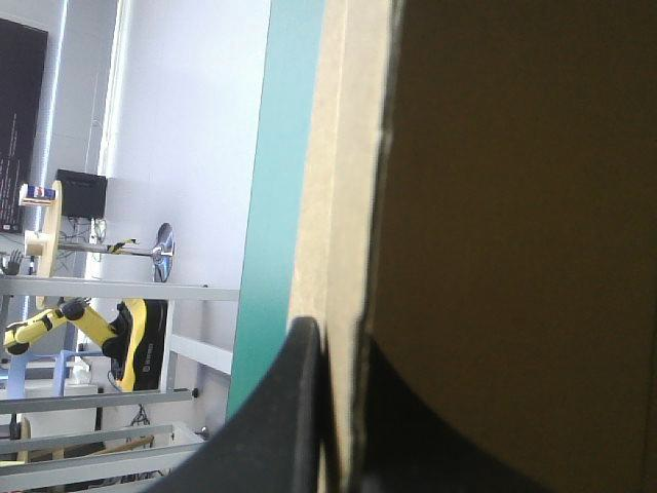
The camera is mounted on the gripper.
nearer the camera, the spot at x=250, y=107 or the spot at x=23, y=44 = the spot at x=250, y=107
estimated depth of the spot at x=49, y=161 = 4.24 m
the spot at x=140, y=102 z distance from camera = 4.13 m
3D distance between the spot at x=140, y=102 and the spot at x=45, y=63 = 0.89 m
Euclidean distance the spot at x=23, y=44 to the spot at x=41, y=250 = 1.96 m
